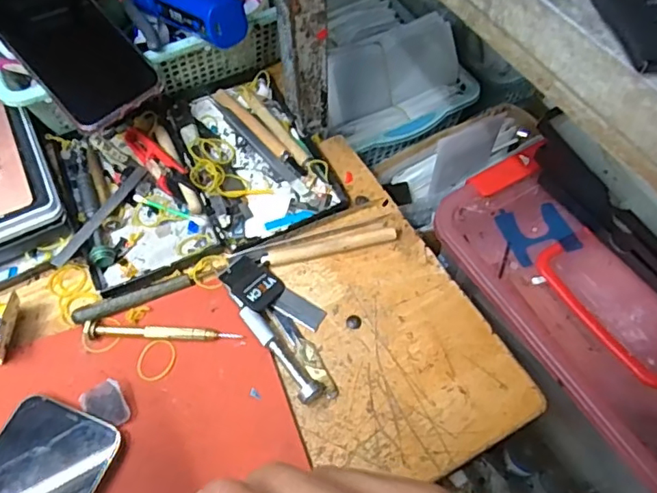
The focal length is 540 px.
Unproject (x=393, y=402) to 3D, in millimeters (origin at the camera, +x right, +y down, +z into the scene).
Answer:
(44, 105, 367)

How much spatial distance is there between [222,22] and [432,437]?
33.6cm

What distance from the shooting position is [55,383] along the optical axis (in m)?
0.373

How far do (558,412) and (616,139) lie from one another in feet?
1.094

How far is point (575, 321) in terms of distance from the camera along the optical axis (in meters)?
0.435

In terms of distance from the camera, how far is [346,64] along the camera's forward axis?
604 mm

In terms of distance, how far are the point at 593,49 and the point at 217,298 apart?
0.949 feet

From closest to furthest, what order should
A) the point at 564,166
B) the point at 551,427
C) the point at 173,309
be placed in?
1. the point at 173,309
2. the point at 564,166
3. the point at 551,427

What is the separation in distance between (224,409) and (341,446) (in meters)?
0.081

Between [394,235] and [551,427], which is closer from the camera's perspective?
[394,235]

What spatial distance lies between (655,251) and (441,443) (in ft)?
0.714

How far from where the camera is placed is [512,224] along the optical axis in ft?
1.560

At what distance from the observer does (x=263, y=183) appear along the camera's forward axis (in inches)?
18.13

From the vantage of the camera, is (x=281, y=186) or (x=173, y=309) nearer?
(x=173, y=309)

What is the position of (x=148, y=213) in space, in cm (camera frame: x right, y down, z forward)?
(-14.8, -2.7, 44.7)

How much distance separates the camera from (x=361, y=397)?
370mm

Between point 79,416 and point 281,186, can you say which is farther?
point 281,186

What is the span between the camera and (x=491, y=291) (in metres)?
0.448

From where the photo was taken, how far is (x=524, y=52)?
24.8 cm

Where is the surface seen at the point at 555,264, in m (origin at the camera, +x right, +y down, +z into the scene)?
(0.187, 0.015, 0.448)

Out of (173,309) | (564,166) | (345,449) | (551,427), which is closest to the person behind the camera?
(345,449)

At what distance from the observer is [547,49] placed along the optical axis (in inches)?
9.23

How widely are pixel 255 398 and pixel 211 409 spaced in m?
0.030
